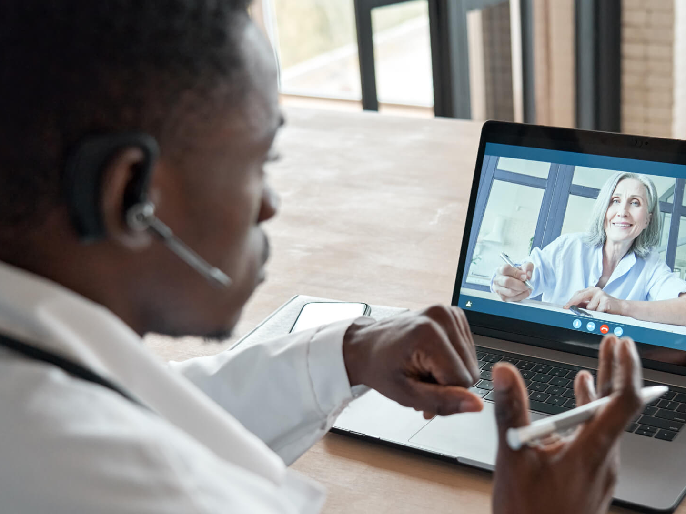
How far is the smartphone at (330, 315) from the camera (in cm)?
115.9
